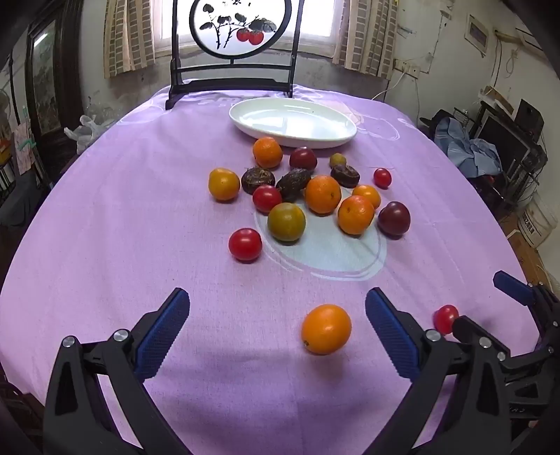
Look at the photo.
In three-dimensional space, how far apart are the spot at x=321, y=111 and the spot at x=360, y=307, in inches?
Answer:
17.8 inches
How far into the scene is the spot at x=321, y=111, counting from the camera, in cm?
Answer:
45.1 centimeters
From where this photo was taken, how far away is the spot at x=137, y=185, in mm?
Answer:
253 millimeters
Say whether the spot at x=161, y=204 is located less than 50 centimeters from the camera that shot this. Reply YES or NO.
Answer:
YES
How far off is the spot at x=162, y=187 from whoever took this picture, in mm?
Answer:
254 millimeters
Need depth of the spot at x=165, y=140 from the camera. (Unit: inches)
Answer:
13.2 inches
